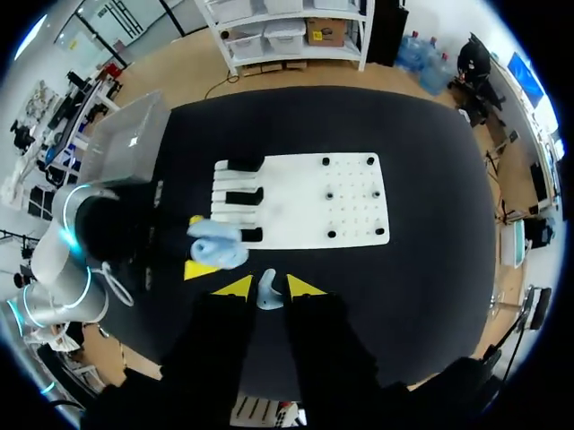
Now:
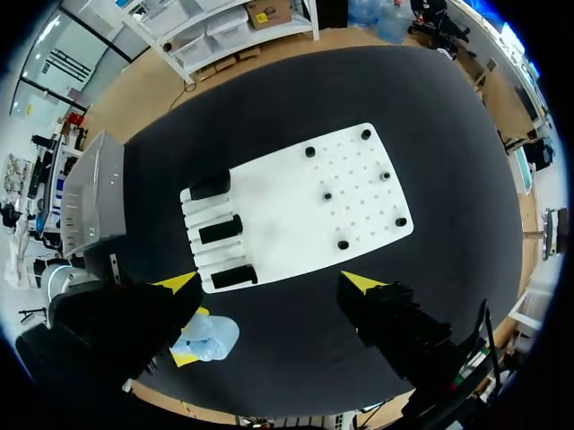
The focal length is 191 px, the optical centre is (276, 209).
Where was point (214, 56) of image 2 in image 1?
[264, 58]
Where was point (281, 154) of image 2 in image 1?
[304, 157]
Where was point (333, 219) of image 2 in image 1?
[329, 213]
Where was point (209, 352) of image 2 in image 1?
[226, 258]
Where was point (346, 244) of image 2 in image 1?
[334, 234]
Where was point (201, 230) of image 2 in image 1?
[228, 193]
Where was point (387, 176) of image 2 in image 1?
[378, 195]
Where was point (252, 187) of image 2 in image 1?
[276, 174]
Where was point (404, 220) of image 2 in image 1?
[382, 231]
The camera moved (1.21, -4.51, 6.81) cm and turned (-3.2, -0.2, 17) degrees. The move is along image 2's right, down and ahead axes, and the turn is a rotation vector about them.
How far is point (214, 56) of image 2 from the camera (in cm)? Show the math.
In image 1: (264, 58)
Lens distortion: too large to triangulate
Depth by eye ≈ 105.7 cm
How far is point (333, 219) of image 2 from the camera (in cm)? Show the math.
In image 1: (329, 213)
Lens distortion: small
With the camera's turn undone = (329, 213) rotated by (3.2, 0.2, -17) degrees = (327, 187)
Parallax in y = 187 - 219 = -32 px
Pixels from centre = 187 - 209 = -22 px
Depth = (focal length · move down - pixels from centre · move ahead) / parallax = (191 · (-4.51) - (-22) · 6.81) / (-32) = (-861.41 - (-149.82)) / (-32) = -711.59 / (-32) = 22.2 cm
